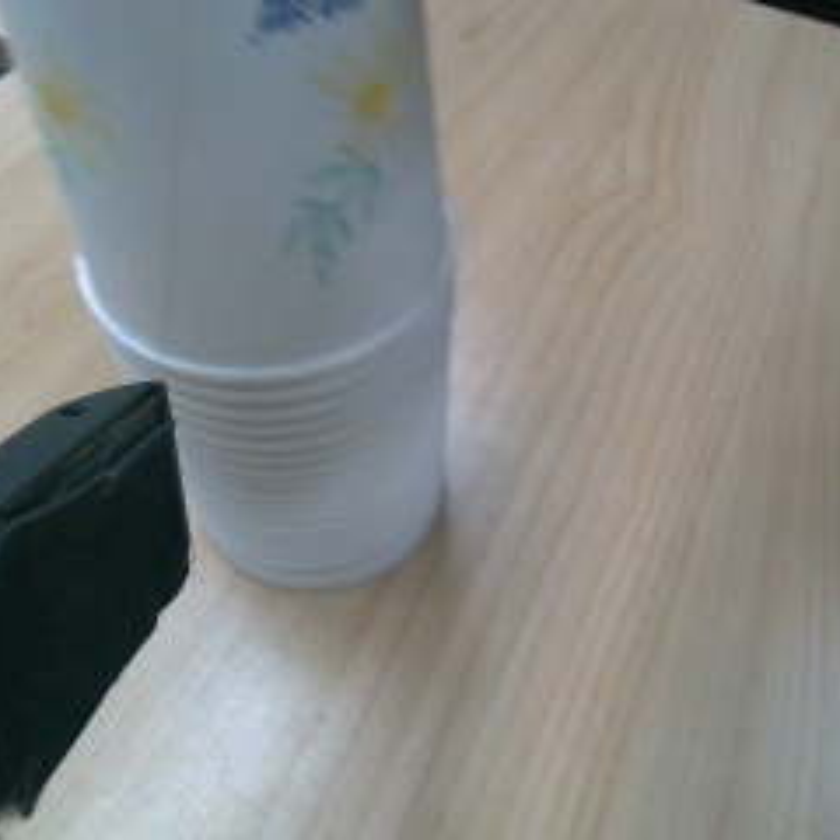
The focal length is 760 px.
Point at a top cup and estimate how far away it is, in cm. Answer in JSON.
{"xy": [236, 113], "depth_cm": 9.8}
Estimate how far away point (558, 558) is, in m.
0.222
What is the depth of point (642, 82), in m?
0.365
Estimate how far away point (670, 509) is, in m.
0.234
